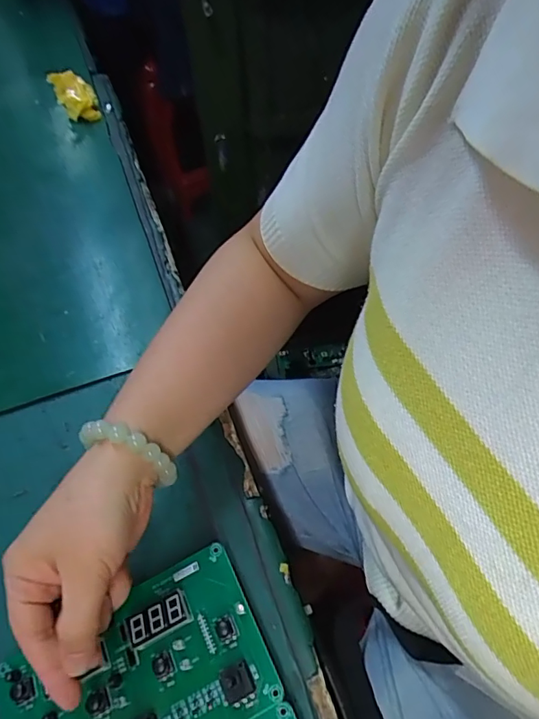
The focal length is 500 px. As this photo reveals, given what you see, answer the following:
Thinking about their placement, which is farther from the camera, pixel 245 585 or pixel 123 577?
pixel 245 585

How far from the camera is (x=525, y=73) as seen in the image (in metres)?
0.17

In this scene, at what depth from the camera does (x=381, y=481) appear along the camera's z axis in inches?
9.56

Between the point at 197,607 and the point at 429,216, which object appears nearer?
the point at 429,216

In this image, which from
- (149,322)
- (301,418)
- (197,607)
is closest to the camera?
(197,607)

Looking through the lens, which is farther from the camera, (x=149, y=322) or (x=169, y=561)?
(x=149, y=322)

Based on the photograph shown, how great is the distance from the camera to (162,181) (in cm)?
134.1

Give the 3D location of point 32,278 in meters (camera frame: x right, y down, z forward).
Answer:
(-0.252, -0.086, 0.530)

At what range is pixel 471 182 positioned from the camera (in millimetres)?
196

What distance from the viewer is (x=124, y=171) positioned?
2.016 ft

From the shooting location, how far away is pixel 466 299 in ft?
0.67

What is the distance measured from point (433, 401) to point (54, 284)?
0.43 m

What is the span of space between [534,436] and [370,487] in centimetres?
8.8

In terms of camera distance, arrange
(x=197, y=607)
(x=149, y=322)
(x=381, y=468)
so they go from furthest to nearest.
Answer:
(x=149, y=322) > (x=197, y=607) > (x=381, y=468)

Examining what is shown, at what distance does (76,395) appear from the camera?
0.45m

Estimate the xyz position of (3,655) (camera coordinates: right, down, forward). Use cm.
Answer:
(-17.8, 19.8, 33.5)

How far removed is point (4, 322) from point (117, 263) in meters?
0.13

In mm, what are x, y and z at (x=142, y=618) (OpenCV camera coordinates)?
(-81, 166, 319)

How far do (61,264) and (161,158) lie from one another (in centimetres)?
78.7

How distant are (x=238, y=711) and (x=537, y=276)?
28.8cm

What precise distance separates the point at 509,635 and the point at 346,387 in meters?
0.13

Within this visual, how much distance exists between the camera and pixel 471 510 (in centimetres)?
20.6

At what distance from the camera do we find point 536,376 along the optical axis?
18.4 cm
